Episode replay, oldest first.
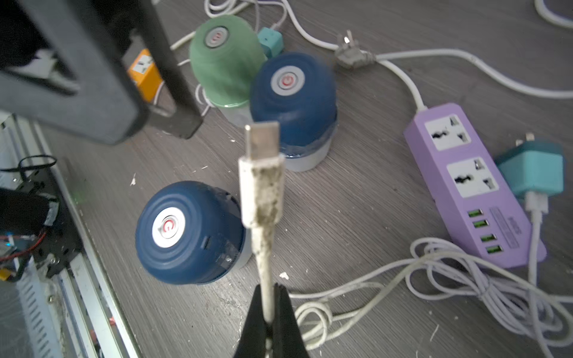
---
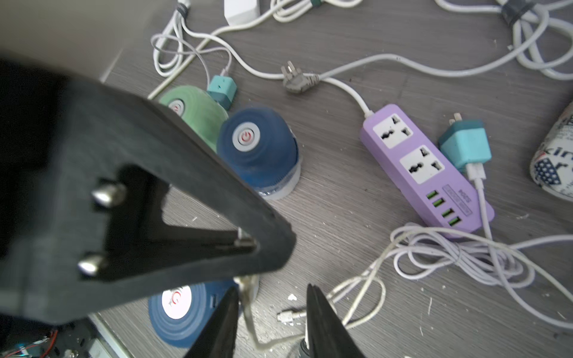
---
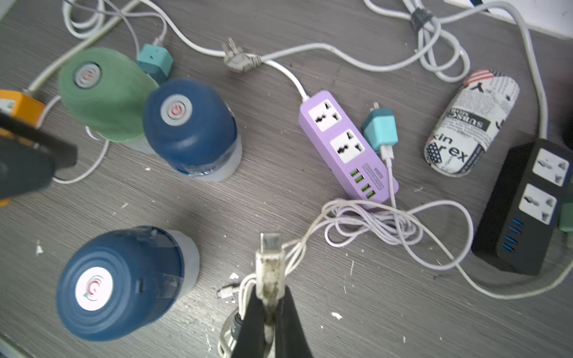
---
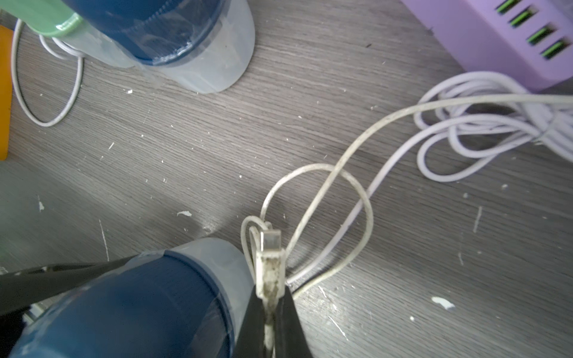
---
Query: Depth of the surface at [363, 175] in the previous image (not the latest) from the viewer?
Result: 0.25 m
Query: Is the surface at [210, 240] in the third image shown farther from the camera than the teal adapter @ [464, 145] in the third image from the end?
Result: yes
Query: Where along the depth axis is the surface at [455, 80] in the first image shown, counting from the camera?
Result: 0.26 m
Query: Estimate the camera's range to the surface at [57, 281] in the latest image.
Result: 0.13 m
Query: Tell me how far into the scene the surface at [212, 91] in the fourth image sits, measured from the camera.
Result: 0.18 m
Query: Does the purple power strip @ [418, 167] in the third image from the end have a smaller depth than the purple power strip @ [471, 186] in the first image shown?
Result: no
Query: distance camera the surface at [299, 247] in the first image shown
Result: 0.24 m
